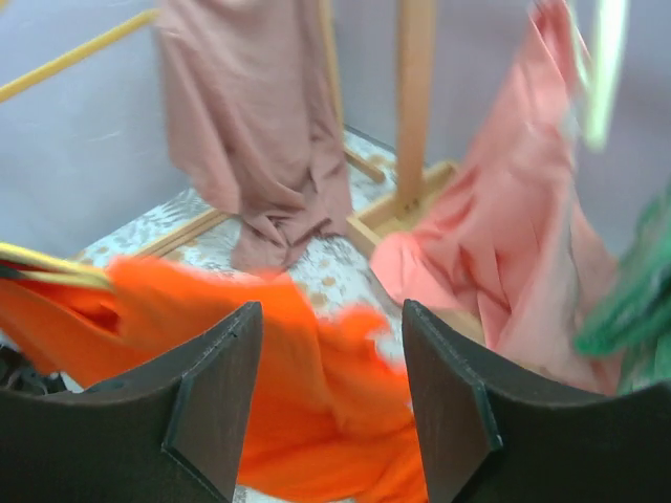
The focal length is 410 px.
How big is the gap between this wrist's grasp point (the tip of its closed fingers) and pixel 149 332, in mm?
154

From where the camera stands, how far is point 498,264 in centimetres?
43.8

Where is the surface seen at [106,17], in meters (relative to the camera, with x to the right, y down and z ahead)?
(-0.371, -0.386, 0.658)

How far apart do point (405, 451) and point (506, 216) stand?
25.8cm

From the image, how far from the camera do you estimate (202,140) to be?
0.51 meters

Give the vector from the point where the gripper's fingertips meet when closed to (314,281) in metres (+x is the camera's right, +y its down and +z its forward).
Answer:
(-0.034, 0.021, 0.511)

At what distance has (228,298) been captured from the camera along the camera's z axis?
22.8 cm

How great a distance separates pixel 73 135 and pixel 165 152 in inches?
6.59

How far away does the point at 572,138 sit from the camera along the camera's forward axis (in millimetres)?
280

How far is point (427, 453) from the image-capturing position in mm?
110

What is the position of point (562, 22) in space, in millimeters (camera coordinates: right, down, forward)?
(248, -255, 445)

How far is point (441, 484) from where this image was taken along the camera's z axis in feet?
0.31

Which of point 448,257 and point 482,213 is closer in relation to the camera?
point 482,213

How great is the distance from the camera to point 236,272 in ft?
2.27

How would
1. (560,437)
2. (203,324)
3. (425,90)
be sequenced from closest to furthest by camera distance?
(560,437) → (203,324) → (425,90)

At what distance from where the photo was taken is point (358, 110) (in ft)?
2.98

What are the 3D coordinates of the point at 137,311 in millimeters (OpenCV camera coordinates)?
(-117, 33, 241)

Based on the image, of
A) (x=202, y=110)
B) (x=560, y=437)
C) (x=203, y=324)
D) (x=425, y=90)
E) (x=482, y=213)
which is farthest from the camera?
(x=425, y=90)

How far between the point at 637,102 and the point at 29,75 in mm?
851

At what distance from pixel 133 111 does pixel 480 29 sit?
614mm

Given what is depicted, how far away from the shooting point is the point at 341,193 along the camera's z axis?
30.71 inches

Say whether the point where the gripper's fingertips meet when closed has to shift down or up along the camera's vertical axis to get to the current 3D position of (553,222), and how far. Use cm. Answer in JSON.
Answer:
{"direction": "up", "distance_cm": 4.5}

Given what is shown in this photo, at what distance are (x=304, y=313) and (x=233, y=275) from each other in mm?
482

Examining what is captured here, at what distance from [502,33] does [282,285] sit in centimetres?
55.2

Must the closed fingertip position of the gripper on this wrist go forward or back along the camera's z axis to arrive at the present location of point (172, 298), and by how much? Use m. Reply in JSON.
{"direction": "forward", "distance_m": 0.082}

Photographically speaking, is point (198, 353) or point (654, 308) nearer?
point (198, 353)

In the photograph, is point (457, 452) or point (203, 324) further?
point (203, 324)
